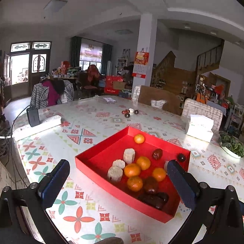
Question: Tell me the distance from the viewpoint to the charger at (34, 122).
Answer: Roughly 33.4 cm.

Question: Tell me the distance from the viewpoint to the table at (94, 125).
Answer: Roughly 46.7 cm.

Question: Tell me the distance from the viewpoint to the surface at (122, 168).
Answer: Roughly 24.8 cm.

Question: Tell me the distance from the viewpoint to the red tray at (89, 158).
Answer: Roughly 27.8 cm.

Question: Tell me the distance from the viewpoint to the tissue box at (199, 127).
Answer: Roughly 44.9 cm.

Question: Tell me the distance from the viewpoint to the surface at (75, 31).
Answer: Roughly 362.1 cm.

